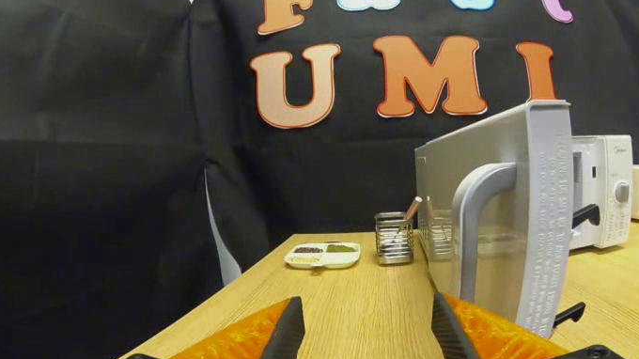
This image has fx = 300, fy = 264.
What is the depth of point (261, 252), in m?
1.064
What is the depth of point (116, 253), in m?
0.534
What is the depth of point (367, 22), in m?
0.929
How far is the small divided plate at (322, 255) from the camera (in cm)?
65.6
